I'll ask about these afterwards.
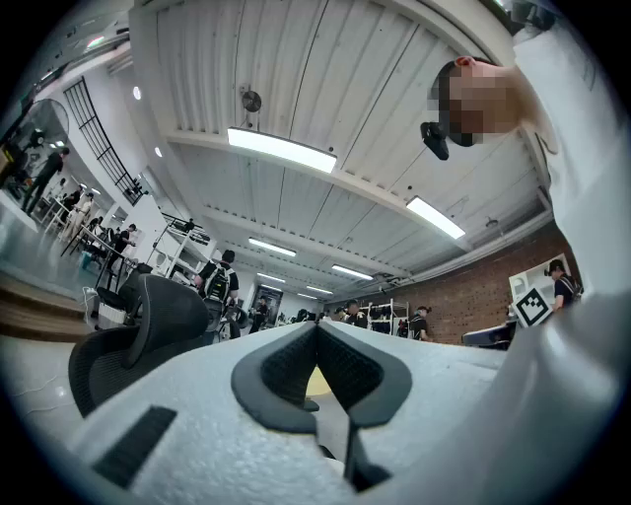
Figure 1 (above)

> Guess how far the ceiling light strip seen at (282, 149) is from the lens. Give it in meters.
1.3 meters
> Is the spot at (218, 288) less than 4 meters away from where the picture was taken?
Yes
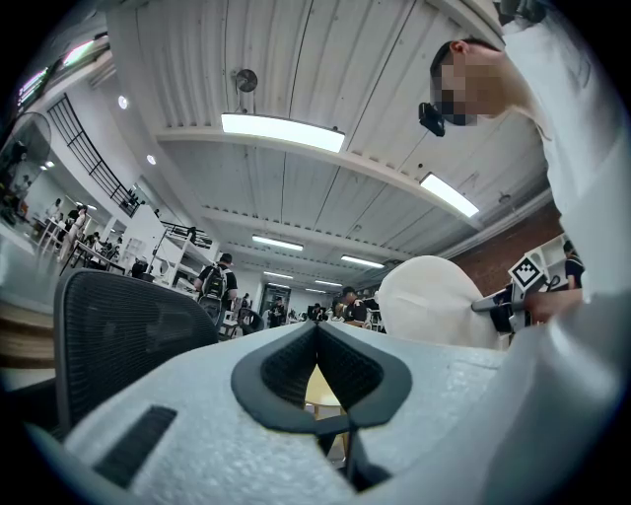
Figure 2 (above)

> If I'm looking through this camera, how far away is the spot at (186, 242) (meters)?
2.1 meters
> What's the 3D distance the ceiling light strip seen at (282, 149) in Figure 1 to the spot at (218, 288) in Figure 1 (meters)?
1.9 meters
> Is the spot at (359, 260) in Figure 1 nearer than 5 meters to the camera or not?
Yes
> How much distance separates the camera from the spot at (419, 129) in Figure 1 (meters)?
1.1 meters
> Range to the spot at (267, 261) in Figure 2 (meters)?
4.7 meters
